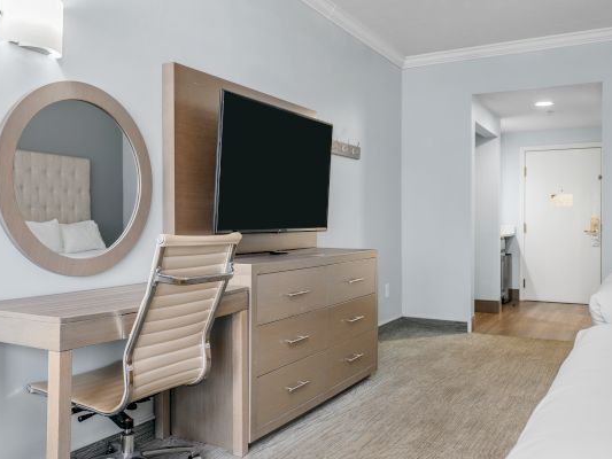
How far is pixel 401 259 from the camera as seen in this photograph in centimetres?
573

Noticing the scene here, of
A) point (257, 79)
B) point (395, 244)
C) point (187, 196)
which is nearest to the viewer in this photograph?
point (187, 196)

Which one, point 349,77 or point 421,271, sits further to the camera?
point 421,271

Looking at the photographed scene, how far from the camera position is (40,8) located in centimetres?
216

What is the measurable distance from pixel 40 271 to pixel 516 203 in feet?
22.1

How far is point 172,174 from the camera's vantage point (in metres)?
2.82

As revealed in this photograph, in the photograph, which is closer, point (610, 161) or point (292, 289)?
point (292, 289)

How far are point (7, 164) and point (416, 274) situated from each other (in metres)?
4.20

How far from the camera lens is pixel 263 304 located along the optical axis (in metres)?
2.74

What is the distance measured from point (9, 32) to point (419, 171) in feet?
13.6

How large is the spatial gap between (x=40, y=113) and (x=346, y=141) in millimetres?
2745

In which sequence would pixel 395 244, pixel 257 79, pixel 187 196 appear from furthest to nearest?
pixel 395 244, pixel 257 79, pixel 187 196

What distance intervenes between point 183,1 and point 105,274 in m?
1.41

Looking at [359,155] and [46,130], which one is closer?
[46,130]

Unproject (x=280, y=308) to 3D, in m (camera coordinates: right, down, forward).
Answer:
(-0.12, 0.38, 2.86)

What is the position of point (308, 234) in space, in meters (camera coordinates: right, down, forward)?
(0.02, 0.03, 3.98)

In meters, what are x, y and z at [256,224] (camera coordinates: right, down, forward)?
(-0.26, -0.03, 3.13)

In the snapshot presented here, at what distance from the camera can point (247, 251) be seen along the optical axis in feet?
11.0

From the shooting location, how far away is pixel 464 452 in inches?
105

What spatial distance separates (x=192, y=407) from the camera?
109 inches

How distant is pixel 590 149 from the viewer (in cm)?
749

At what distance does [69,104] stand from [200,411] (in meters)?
1.47

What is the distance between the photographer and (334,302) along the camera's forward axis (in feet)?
11.0
